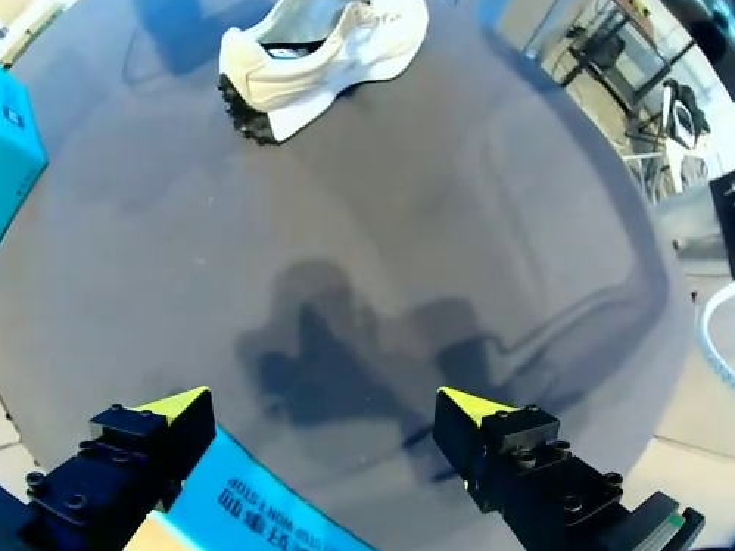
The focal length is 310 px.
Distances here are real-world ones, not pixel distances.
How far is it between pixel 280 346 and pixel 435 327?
0.142 meters

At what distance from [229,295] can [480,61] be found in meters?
0.435

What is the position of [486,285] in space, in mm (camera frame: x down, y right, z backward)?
(9, 119, -295)

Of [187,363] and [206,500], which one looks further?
[187,363]

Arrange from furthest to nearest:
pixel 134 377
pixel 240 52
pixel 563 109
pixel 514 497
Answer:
pixel 563 109 > pixel 134 377 > pixel 240 52 > pixel 514 497

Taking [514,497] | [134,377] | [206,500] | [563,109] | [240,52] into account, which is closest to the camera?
[514,497]

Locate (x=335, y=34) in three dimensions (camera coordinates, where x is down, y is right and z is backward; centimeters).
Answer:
(-20.7, -2.0, -20.8)

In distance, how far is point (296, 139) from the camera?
291mm

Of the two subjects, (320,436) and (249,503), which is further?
(320,436)

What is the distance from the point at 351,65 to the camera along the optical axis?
0.839 feet

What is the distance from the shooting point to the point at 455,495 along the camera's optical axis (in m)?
0.265

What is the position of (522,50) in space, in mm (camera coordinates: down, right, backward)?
(-351, 262, -355)

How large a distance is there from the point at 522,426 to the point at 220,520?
0.197 meters

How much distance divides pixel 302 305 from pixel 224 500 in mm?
179

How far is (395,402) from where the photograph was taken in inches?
10.65

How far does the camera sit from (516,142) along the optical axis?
0.323 meters

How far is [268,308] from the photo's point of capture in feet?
0.877

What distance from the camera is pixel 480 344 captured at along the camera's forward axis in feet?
0.943

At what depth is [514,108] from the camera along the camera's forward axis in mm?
332

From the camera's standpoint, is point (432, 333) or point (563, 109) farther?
point (563, 109)

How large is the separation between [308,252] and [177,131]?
0.213 meters

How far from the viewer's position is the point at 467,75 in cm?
33.0

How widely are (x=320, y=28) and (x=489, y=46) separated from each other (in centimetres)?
25.8
